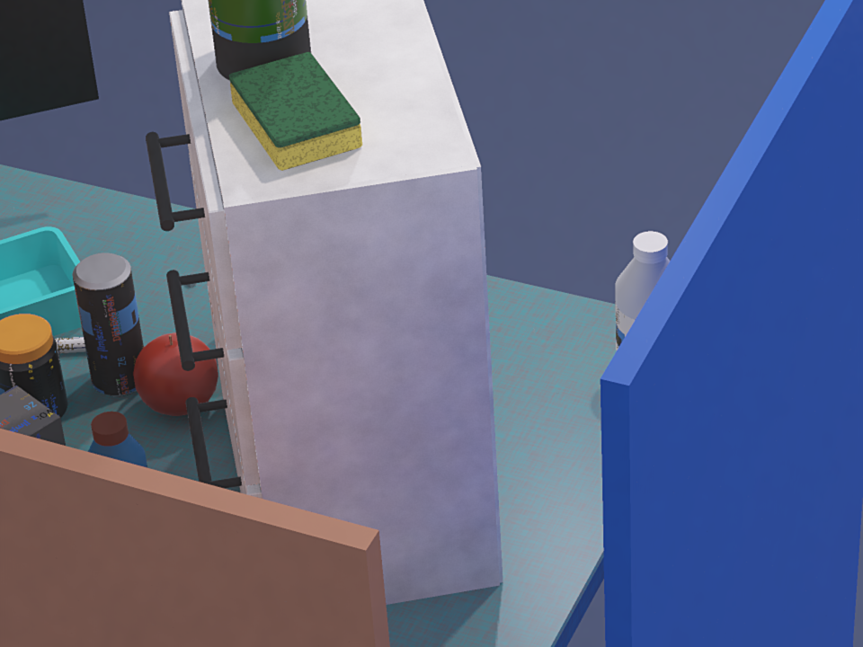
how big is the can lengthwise 0.14 metres
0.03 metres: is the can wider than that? Yes
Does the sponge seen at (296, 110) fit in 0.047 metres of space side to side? No
